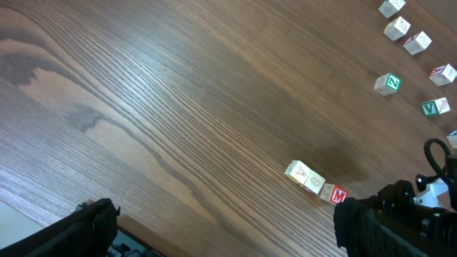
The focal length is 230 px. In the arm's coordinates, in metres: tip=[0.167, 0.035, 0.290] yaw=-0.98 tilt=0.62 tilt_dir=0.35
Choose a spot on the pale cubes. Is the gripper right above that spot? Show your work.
Pale cubes: at (296, 171)
Going straight down, the gripper lands at: (197, 174)
Error right in the picture ≈ 0.167 m
Error up in the picture ≈ 0.006 m
Picture right, in the arm's axes = (cos(yaw), sin(yaw)) = (cos(-0.98), sin(-0.98)) = (0.557, -0.830)
Picture up, in the arm's axes = (-sin(yaw), cos(yaw)) = (0.830, 0.557)
Move = error right · picture right + error up · picture up = 0.167 · (0.557, -0.830) + 0.006 · (0.830, 0.557) = (0.098, -0.135) m
Goal = tip + move = (0.167, 0.035) + (0.098, -0.135) = (0.265, -0.100) m
Length of the move = √(0.098² + (-0.135)²) = 0.167 m
Lined up (within 0.02 m)? 0.167 ≥ 0.02, so no
